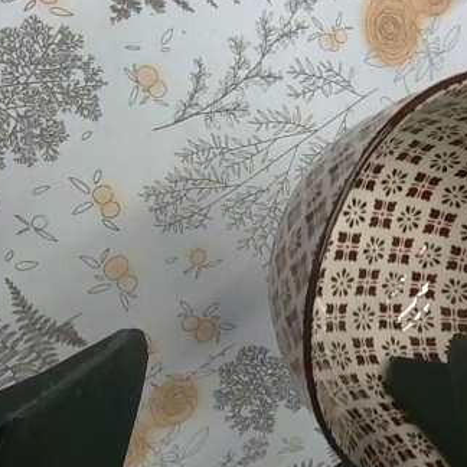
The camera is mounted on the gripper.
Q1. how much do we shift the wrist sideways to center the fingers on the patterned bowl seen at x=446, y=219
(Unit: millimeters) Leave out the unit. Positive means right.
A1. +52

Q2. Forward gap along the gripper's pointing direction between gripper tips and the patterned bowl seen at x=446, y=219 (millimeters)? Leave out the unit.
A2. 63

